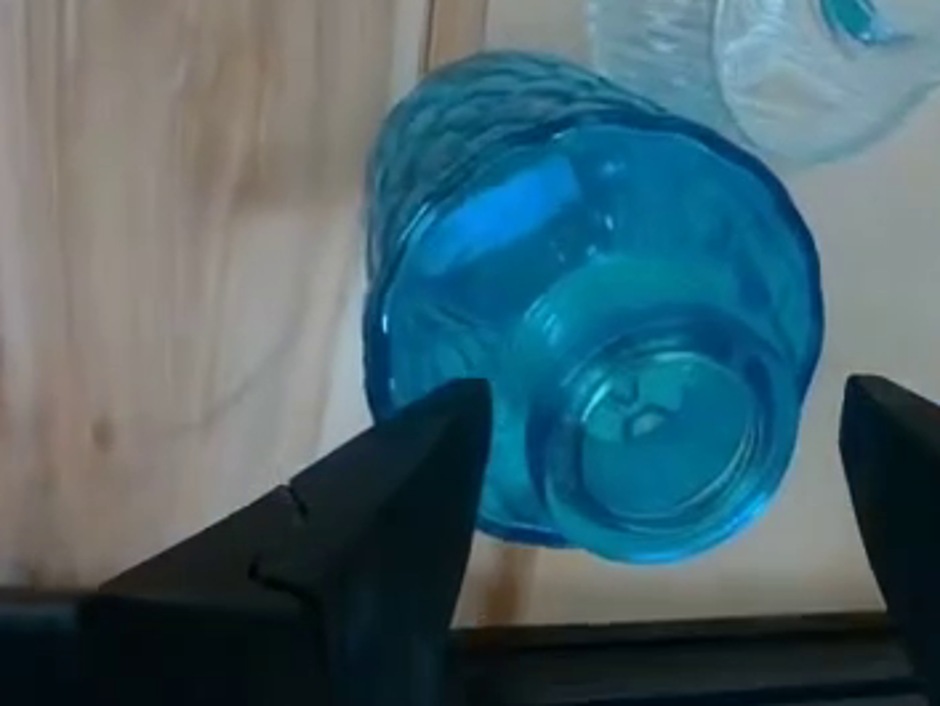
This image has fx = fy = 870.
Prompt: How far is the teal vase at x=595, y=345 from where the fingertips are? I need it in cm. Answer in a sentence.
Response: Measured from the fingertips, the teal vase at x=595, y=345 is 1.6 centimetres away.

